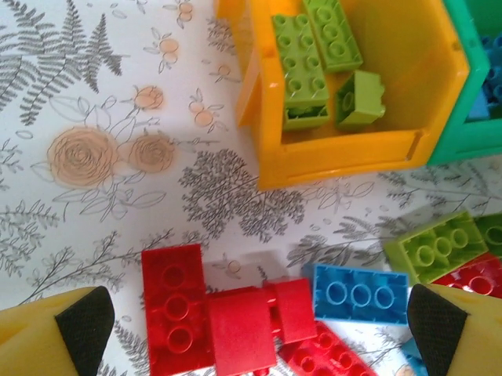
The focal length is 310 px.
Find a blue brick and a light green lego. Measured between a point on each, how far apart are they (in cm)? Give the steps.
Blue brick: pixel (361, 295), depth: about 18.7 cm
Light green lego: pixel (359, 107), depth: about 20.2 cm
Gap in the image plane: about 12.0 cm
Depth gap = 20.2 - 18.7 = 1.5 cm
Total distance = sqrt(gap in the image plane^2 + depth gap^2) = sqrt(12.0^2 + 1.5^2) = 12.1 cm
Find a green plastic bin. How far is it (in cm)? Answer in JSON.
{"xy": [464, 140], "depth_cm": 20.5}
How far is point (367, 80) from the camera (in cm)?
20.9
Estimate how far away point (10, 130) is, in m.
0.184
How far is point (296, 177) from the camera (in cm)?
18.1
